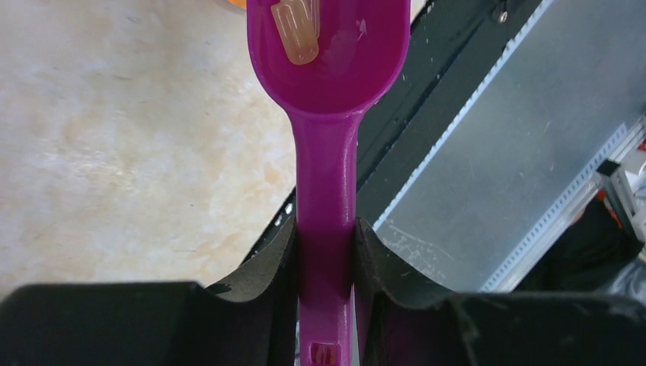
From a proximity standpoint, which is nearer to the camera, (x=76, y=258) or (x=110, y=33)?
(x=110, y=33)

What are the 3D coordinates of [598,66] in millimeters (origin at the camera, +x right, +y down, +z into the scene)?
(380, -164, 458)

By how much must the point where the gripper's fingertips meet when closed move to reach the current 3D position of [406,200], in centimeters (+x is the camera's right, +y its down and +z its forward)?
(9.6, 0.3, 25.6)

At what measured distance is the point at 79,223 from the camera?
253 millimetres

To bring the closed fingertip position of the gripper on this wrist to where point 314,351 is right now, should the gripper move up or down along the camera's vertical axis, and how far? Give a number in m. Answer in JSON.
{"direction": "down", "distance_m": 0.052}

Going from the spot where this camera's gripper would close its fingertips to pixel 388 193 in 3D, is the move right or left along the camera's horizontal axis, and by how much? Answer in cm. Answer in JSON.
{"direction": "right", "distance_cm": 7.1}

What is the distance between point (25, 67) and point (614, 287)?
120.8 centimetres

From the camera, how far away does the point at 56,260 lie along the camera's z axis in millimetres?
258

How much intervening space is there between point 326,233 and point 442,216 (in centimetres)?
36.7

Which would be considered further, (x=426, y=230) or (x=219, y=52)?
(x=426, y=230)

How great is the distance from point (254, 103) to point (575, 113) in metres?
0.49

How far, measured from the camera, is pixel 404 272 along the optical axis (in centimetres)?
8.8

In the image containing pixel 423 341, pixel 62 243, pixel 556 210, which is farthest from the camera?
pixel 556 210

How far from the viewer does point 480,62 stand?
0.35 meters

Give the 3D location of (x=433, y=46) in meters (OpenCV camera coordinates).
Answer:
(0.102, -0.133, 0.320)

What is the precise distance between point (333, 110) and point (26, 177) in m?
0.24

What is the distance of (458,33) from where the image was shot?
0.33 metres

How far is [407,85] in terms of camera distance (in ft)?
1.08

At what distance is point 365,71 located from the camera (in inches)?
4.34

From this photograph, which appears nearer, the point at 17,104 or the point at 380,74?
the point at 380,74

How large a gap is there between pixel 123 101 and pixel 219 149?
7.6 centimetres

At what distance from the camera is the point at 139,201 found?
0.871 feet

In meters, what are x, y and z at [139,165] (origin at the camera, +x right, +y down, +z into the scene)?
(-0.146, -0.013, 0.253)

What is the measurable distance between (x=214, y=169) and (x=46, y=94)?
119 mm

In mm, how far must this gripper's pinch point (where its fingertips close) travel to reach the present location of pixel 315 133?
49

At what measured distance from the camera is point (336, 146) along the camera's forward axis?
11.8 centimetres

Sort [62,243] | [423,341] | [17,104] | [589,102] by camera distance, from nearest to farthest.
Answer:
[423,341] → [17,104] → [62,243] → [589,102]
